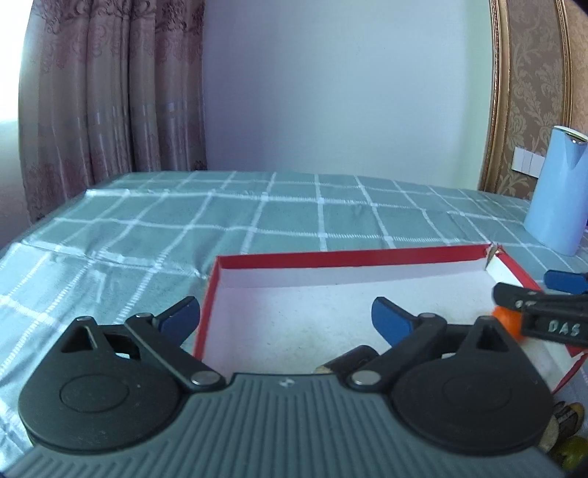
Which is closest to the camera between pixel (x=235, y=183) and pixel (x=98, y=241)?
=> pixel (x=98, y=241)
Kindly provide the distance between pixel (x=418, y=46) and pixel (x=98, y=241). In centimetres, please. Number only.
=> 114.4
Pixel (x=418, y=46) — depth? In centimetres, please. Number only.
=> 77.3
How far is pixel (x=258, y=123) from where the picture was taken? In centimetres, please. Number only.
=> 112.6
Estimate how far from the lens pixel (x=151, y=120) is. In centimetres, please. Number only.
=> 86.2
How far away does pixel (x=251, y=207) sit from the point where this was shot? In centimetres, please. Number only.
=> 42.2
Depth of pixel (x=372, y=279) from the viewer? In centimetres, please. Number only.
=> 26.0
